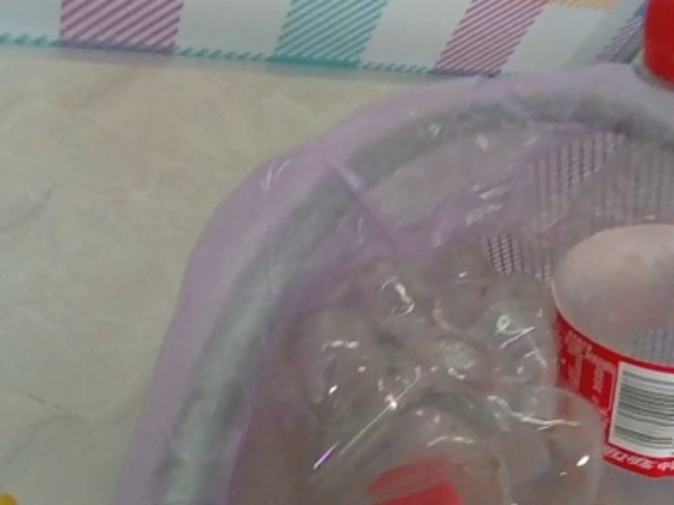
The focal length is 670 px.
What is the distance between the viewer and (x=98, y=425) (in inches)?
14.08

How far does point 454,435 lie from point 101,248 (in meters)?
0.294

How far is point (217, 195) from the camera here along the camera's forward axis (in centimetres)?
47.4

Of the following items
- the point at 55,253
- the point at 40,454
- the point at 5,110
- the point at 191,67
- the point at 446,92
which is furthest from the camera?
the point at 191,67

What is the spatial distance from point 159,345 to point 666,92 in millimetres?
317

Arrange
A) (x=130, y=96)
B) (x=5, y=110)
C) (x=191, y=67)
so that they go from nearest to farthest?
(x=5, y=110) → (x=130, y=96) → (x=191, y=67)

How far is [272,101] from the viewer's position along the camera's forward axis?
547 millimetres

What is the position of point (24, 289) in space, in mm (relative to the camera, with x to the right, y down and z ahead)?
(-179, 21, 384)

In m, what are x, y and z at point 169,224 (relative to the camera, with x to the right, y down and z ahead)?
(-0.110, -0.018, 0.446)

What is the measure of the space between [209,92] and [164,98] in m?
0.037

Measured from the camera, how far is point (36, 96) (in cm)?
46.2

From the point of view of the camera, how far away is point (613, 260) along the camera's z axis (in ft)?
0.592

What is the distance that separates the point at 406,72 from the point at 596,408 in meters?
0.521

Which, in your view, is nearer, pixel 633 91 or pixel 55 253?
pixel 633 91

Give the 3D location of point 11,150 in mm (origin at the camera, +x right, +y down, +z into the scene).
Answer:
(-208, -65, 431)

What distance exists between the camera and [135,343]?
39.1 centimetres

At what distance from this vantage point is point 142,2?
1.678 ft

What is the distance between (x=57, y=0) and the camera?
19.17 inches

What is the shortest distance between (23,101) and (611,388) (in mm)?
420

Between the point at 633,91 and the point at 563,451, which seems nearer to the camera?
the point at 633,91

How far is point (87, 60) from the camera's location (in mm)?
499

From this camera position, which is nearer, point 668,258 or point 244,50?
point 668,258

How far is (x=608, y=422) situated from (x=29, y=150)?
0.389 metres
